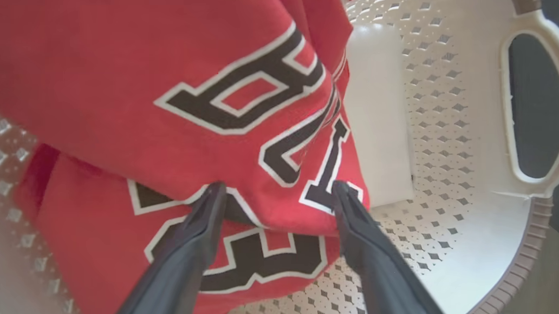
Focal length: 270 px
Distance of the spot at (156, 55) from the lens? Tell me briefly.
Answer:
About 9.0 cm from the camera.
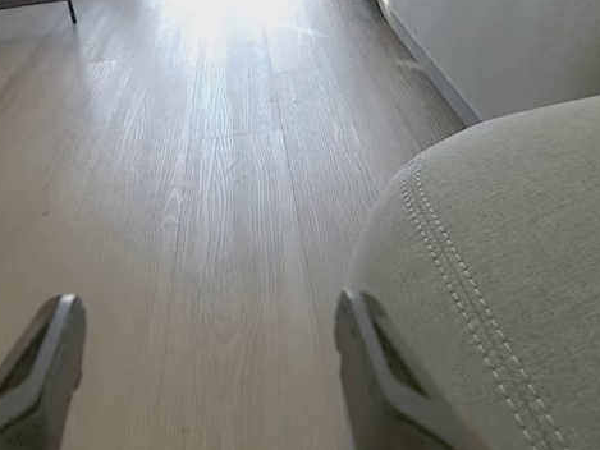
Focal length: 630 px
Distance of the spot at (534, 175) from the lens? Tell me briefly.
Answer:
About 31.8 cm from the camera.
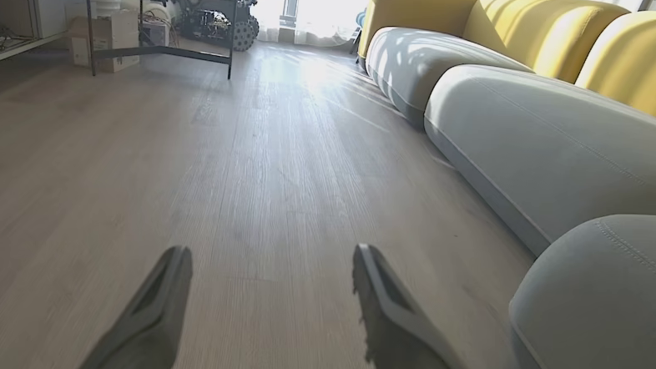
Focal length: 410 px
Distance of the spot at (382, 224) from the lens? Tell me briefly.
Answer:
About 117.2 cm from the camera.
